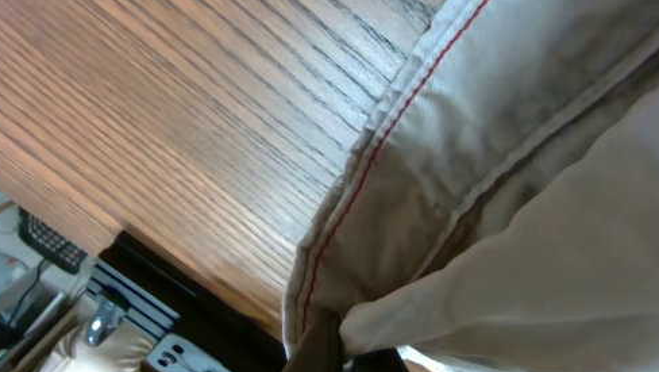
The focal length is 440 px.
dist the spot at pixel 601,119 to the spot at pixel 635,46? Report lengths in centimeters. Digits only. 1.9
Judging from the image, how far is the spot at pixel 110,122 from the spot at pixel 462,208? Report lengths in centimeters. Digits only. 14.1
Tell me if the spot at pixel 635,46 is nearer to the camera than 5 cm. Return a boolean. False
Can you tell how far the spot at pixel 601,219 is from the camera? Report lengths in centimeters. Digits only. 11.5
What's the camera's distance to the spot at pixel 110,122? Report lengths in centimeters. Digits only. 18.0
